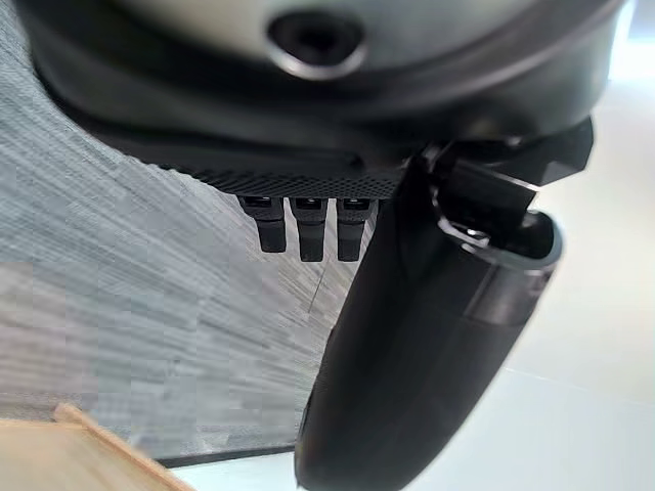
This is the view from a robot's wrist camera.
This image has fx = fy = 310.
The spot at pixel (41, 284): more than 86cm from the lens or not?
no

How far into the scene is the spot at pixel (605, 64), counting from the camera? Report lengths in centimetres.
4.5cm

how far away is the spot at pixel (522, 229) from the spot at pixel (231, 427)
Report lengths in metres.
1.149m

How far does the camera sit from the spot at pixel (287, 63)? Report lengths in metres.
0.043m

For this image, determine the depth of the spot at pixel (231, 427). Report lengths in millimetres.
991mm

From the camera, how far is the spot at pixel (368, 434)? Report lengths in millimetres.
67mm

